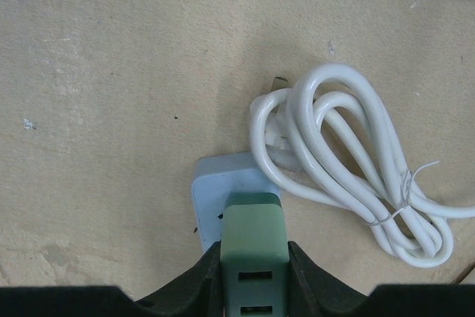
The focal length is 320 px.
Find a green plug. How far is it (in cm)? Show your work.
Location: (255, 243)
Opposite edges: (220, 260), (288, 259)
Apparent size = sqrt((288 - 220)^2 + (260 - 259)^2) = 68 px
Real size: about 2.2 cm
Depth = focal length * real size / apparent size = 320 * 2.2 / 68 = 10.4 cm
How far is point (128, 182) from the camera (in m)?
0.173
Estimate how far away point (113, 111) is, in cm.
15.5
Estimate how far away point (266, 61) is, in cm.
15.6
